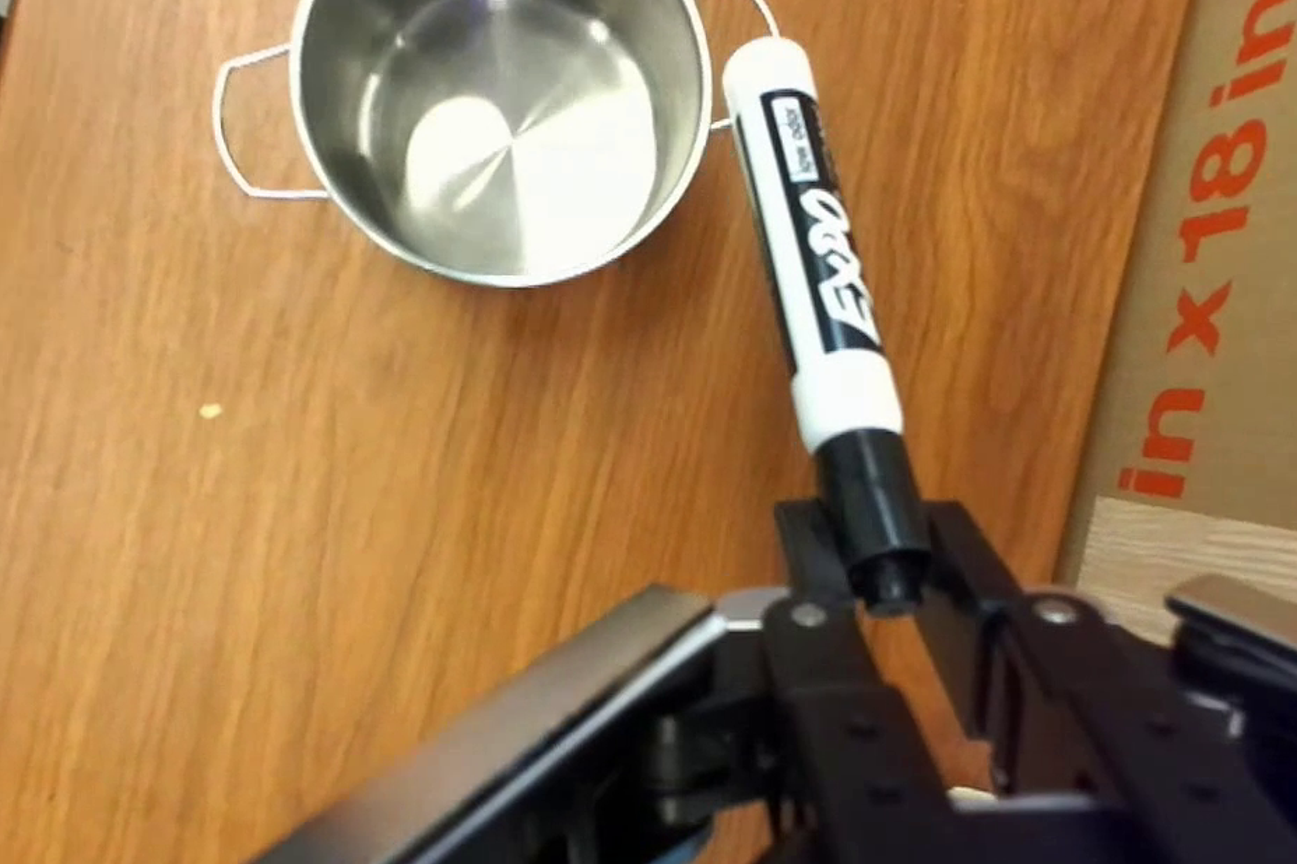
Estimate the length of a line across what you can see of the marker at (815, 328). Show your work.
Actual span ≈ 1.6 cm
Opposite edges: (783, 337), (874, 314)
Span in pixels = sqrt((874 - 783)^2 + (337 - 314)^2) = 94 px
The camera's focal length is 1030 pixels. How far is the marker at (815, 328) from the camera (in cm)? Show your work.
Distance from the camera = focal length * actual span / span in pixels = 1030 * 1.6 / 94 = 17.5 cm
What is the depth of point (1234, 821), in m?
0.083
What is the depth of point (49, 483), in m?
0.287
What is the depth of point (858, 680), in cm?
10.9
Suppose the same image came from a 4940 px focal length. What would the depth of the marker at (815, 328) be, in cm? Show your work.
Distance from the camera = focal length * actual span / span in pixels = 4940 * 1.6 / 94 = 84.1 cm
